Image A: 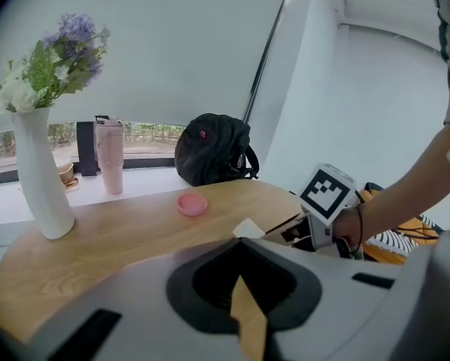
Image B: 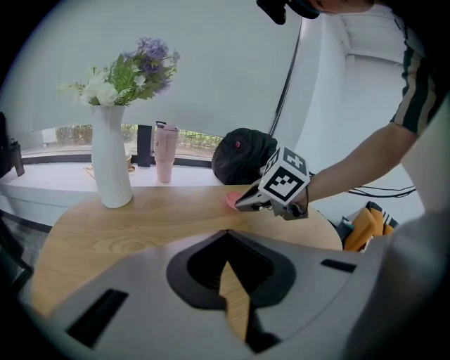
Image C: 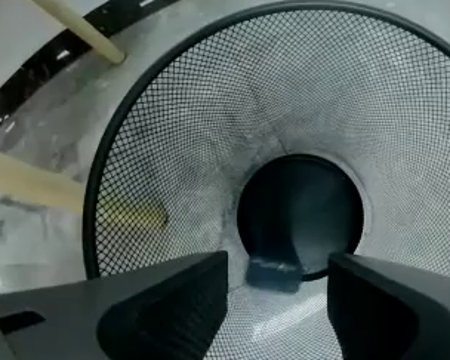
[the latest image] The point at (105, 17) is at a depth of 456 mm.
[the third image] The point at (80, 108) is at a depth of 587 mm.
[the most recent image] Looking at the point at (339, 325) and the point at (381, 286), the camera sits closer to the point at (381, 286).
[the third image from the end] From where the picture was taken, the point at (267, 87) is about 690 mm away.
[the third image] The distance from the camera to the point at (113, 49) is 442 mm.
